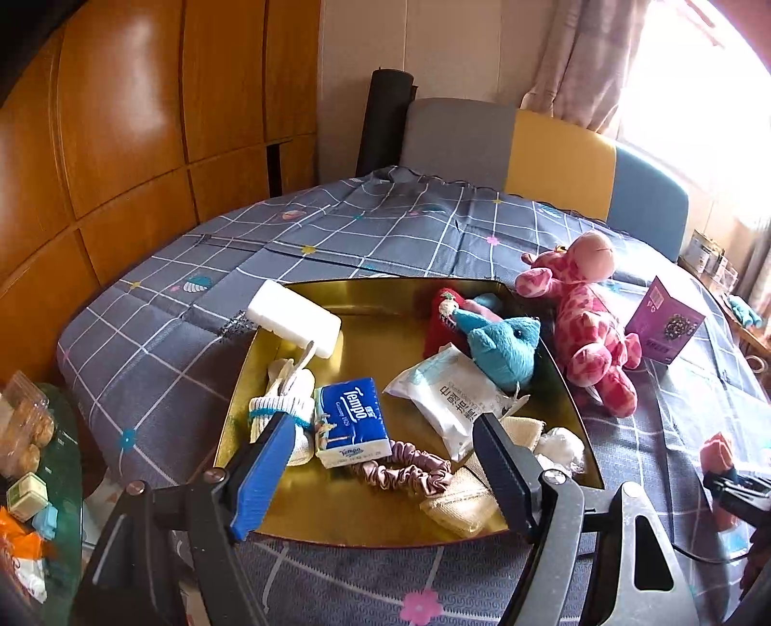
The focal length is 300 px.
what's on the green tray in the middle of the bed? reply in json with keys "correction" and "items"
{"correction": "the tray is gold, not green", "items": ["tempo tissue pack", "scrunchie", "blue plush", "white packet", "folded cloth"]}
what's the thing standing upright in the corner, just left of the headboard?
a black cylinder-shaped object
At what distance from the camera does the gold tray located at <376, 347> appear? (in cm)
about 32.4 centimeters
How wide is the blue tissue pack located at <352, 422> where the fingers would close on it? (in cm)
about 4.9 centimeters
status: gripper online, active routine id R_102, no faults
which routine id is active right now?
R_102
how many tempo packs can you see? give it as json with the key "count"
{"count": 1}
